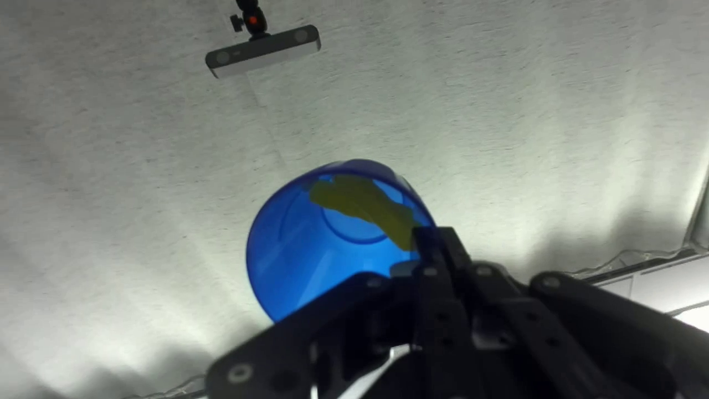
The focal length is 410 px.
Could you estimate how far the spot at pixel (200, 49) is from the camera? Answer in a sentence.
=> The distance between the lens and the spot at pixel (200, 49) is 97.1 cm.
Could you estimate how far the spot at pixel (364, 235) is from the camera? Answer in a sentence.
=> The distance between the lens and the spot at pixel (364, 235) is 21.5 cm.
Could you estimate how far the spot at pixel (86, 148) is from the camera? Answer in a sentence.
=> The distance between the lens and the spot at pixel (86, 148) is 107.1 cm.
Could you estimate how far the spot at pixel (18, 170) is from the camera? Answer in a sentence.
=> The distance between the lens and the spot at pixel (18, 170) is 108.5 cm.
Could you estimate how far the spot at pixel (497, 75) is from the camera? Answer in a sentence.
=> The distance between the lens and the spot at pixel (497, 75) is 112.0 cm.
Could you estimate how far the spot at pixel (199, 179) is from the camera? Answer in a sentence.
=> The distance between the lens and the spot at pixel (199, 179) is 116.6 cm.
